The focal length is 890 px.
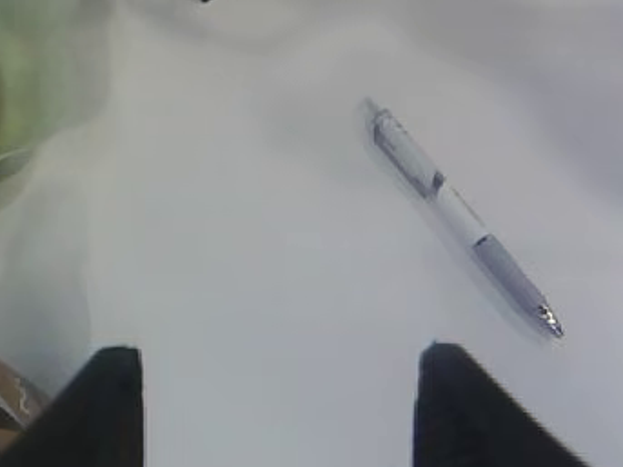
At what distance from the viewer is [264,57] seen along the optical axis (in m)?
0.481

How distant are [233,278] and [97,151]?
102 millimetres

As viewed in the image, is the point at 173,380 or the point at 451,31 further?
the point at 451,31

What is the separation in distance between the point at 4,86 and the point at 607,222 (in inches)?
12.48

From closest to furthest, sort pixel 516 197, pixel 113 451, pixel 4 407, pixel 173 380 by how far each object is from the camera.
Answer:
pixel 113 451
pixel 4 407
pixel 173 380
pixel 516 197

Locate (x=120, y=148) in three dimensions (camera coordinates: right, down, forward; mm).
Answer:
(-100, -45, 461)

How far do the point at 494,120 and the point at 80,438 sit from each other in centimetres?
39.9

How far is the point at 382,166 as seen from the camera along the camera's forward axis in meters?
0.455

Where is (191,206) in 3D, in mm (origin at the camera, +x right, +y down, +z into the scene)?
(-61, -14, 448)

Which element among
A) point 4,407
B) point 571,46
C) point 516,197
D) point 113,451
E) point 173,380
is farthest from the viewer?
point 571,46

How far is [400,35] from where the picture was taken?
48.4cm

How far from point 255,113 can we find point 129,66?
0.076 m

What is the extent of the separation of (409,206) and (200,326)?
0.118 metres

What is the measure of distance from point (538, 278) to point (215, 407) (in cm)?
16.3

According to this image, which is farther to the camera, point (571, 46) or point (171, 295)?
point (571, 46)

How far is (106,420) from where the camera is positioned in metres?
0.096

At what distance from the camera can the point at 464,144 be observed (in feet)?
1.507

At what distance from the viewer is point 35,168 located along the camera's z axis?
457mm

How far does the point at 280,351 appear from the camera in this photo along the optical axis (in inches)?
16.57

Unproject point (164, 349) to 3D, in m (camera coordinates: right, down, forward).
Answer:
(-0.069, 0.055, 0.422)

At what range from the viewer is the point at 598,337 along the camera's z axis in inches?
16.65

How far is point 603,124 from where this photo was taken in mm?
463

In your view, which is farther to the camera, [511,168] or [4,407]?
[511,168]
